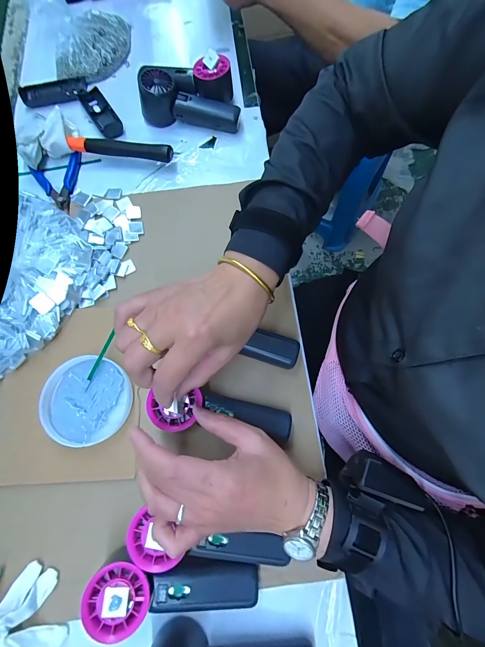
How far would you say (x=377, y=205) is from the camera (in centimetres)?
125.3

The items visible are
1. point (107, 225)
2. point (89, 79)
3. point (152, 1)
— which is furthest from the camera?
point (152, 1)

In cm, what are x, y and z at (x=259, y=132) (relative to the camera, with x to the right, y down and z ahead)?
(2.7, -30.7, 47.6)

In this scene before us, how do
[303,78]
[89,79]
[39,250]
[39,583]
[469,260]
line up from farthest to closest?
[303,78] → [89,79] → [39,250] → [39,583] → [469,260]

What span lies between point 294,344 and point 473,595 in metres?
0.258

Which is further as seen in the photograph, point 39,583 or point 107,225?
point 107,225

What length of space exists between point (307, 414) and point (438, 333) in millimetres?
206

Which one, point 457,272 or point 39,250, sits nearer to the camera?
point 457,272

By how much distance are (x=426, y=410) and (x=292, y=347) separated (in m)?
0.159

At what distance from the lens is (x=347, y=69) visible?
0.256 meters

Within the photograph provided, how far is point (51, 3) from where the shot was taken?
0.512m

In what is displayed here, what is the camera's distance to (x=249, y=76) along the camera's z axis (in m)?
0.518

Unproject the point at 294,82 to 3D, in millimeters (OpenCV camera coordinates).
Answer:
(125, -582, 713)

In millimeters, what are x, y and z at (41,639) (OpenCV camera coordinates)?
(-193, 303, 284)

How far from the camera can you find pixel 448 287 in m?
0.188

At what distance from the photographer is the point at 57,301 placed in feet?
1.229

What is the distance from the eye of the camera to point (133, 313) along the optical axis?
0.252 meters

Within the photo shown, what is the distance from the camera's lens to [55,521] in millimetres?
325

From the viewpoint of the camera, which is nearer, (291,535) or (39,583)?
(291,535)

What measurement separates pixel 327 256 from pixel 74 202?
0.999 meters

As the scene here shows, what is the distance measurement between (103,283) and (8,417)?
196 millimetres

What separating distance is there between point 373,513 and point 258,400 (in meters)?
0.161

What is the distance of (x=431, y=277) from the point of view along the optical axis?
0.641ft
